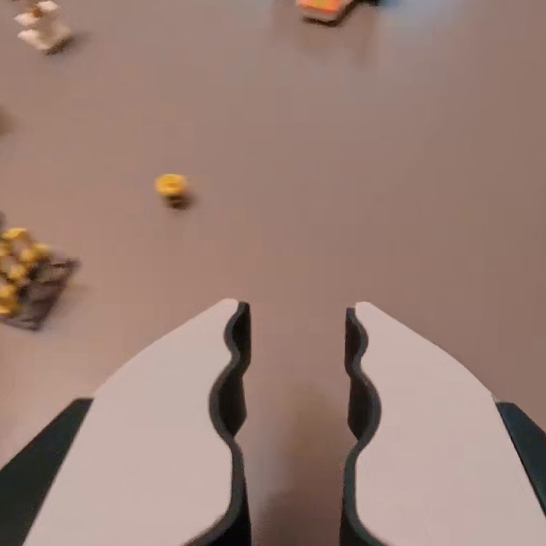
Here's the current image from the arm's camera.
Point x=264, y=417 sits 0.178m from the camera.
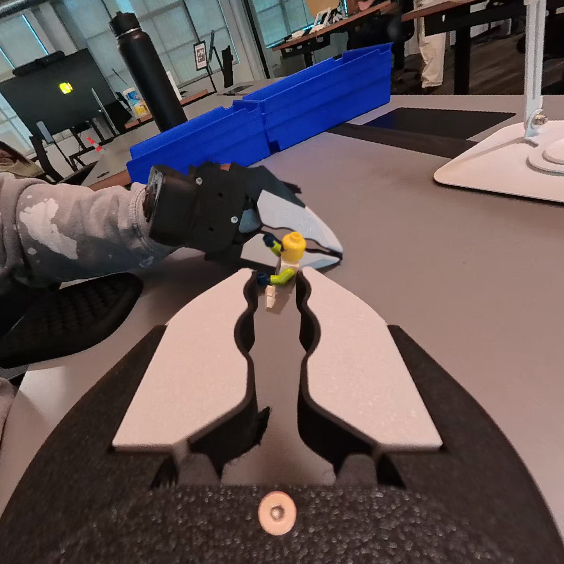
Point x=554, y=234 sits 0.248m from the camera.
